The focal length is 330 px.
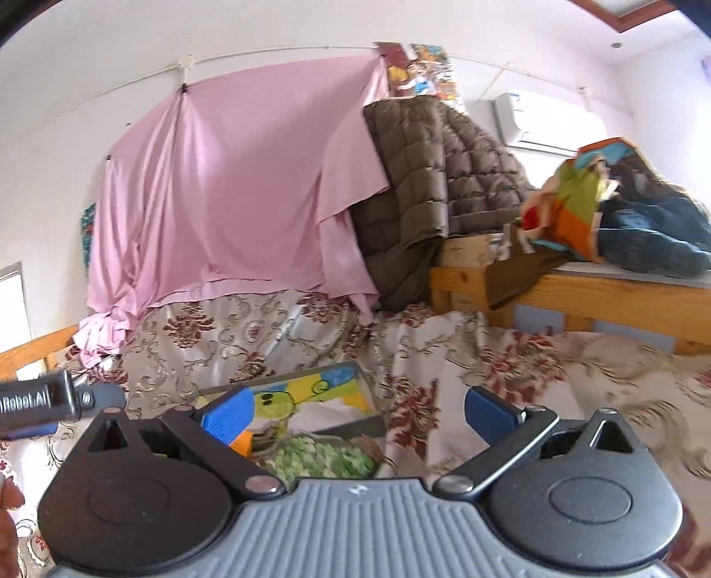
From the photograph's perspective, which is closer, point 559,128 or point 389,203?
point 389,203

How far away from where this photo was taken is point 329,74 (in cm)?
118.7

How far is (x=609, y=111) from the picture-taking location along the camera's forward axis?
1.566 m

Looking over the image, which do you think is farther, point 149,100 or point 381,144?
point 149,100

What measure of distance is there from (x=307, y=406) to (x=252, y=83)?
1366mm

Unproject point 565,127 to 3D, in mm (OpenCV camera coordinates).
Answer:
(1120, -990, 1338)

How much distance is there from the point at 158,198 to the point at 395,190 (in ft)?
2.980

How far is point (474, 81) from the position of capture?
4.490ft

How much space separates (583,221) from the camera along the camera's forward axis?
0.371 metres

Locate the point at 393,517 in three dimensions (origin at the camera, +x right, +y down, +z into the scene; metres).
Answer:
(0.006, 0.036, 0.048)

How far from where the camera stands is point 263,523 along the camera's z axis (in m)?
0.046

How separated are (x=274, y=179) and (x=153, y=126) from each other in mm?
652

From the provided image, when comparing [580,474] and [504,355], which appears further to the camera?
[504,355]

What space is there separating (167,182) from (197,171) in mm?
136

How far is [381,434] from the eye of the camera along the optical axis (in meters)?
0.403

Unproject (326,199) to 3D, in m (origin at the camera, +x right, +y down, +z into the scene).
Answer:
(-0.104, -0.334, 0.971)

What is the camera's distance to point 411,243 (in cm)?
77.8

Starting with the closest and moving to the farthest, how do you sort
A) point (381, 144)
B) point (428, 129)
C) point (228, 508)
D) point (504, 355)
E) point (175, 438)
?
point (228, 508) < point (175, 438) < point (504, 355) < point (428, 129) < point (381, 144)

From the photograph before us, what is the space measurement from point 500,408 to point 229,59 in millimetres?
1672

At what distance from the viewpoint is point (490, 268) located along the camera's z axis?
57.6 cm

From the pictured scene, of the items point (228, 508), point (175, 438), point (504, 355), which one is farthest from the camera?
point (504, 355)

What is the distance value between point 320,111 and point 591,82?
2.094 meters

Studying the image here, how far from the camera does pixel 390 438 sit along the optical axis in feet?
1.227
